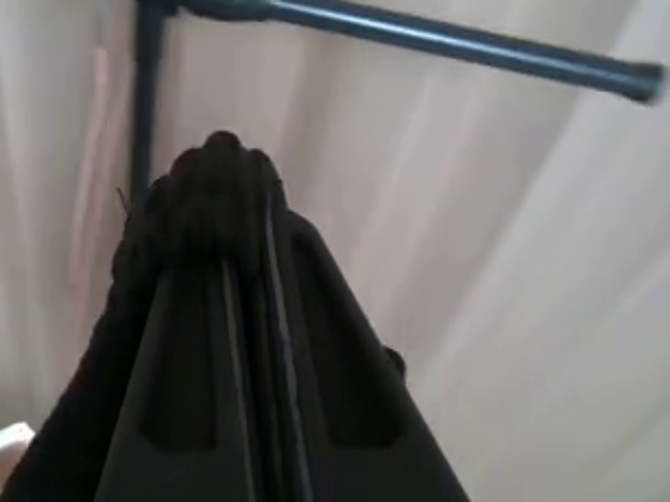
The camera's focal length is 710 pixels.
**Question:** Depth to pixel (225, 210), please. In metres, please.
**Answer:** 0.099

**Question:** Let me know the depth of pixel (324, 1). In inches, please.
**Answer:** 17.2

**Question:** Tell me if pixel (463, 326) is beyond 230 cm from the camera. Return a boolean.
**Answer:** False

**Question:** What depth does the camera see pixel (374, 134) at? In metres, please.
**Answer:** 0.816

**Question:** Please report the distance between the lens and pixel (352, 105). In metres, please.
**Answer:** 0.789

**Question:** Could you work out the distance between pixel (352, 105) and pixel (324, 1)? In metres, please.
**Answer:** 0.354

